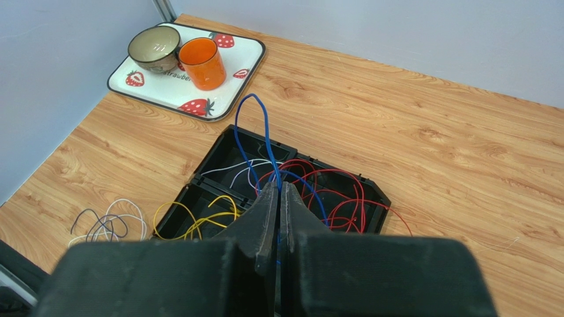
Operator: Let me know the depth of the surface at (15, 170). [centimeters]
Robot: 62.9 centimeters
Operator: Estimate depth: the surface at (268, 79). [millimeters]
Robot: 675 millimeters
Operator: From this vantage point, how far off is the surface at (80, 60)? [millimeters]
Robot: 681 millimeters
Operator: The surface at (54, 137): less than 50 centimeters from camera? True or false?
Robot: false
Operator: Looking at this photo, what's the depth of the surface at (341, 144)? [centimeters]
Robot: 57.1 centimeters
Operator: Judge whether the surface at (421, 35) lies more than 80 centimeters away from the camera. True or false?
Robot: false
